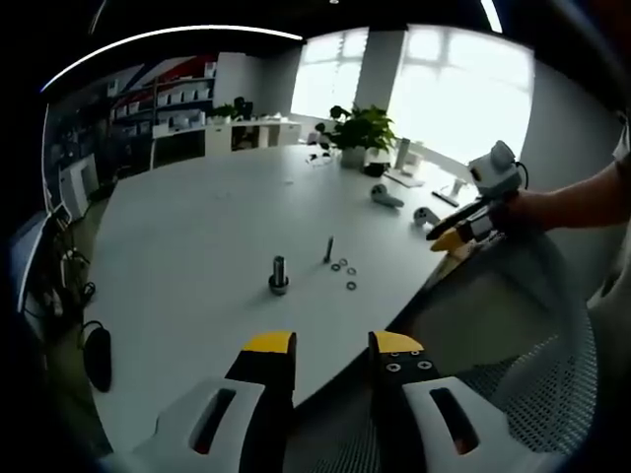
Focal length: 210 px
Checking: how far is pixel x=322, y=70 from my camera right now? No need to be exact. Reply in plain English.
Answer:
Looking through the camera, pixel x=322, y=70 is about 3.0 metres away.
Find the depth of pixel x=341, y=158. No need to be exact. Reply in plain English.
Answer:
Judging by eye, pixel x=341, y=158 is 1.1 metres from the camera.
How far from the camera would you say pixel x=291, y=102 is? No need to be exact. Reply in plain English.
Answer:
The estimated depth of pixel x=291, y=102 from the camera is 3.7 metres.
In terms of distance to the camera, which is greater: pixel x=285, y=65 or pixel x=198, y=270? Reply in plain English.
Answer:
Out of pixel x=285, y=65 and pixel x=198, y=270, the one further from the camera is pixel x=285, y=65.
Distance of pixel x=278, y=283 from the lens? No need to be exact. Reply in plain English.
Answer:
Seen from the camera, pixel x=278, y=283 lies at a depth of 0.3 metres.
